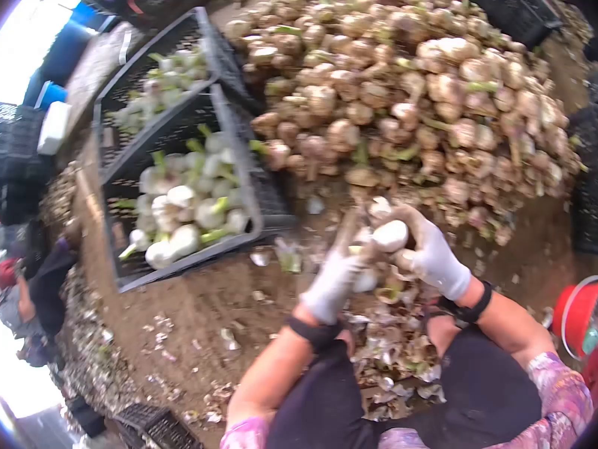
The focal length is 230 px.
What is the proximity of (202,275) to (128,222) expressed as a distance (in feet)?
0.85

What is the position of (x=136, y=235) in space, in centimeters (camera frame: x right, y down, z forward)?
(-40.7, 2.9, 47.1)

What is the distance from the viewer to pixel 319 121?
0.40 metres

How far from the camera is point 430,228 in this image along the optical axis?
0.26 m

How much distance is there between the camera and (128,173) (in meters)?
0.45

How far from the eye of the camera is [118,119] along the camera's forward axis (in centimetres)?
48.3

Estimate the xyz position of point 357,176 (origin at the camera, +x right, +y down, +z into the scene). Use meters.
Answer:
(0.109, -0.090, 0.411)

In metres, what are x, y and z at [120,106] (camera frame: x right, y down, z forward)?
(-0.553, -0.361, 0.479)

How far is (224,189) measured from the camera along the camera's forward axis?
490 millimetres

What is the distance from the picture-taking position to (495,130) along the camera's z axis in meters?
0.27

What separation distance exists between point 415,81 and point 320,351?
474 mm

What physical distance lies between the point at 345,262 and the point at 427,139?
0.879ft

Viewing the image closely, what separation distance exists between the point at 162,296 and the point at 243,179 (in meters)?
0.59

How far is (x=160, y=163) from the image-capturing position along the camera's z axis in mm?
424

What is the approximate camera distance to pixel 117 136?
52.6 cm

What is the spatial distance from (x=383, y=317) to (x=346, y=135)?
38.9cm

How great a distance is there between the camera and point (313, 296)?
288 mm

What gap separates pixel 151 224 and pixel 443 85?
686mm
